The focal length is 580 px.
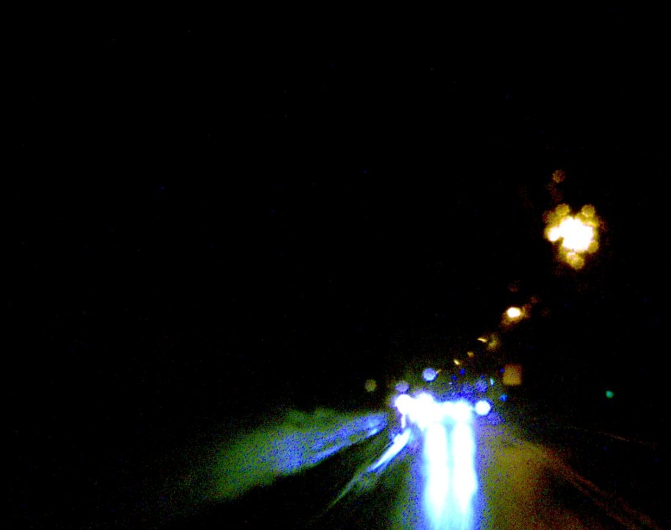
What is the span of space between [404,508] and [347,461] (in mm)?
5419

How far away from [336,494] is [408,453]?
304 inches

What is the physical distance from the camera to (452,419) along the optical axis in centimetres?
3111

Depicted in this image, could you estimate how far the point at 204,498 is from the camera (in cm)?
707

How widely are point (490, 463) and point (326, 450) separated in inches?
152

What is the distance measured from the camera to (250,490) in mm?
8336

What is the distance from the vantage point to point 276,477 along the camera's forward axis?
948 cm

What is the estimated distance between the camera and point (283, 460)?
10.0 metres

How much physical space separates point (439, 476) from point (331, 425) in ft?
13.1

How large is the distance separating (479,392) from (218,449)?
51.1 meters

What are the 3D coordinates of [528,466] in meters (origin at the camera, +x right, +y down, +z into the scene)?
(4.27, 4.41, 12.20)

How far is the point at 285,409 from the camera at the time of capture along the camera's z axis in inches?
425

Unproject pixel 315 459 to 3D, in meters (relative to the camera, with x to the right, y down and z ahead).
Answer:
(-0.50, 3.94, 11.94)

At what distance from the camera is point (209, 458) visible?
24.4 ft

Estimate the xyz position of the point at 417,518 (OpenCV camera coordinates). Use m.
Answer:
(1.03, 3.33, 7.36)

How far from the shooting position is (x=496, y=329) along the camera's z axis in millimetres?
27183

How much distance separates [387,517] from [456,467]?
513cm

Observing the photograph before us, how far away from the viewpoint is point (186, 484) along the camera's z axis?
21.7ft
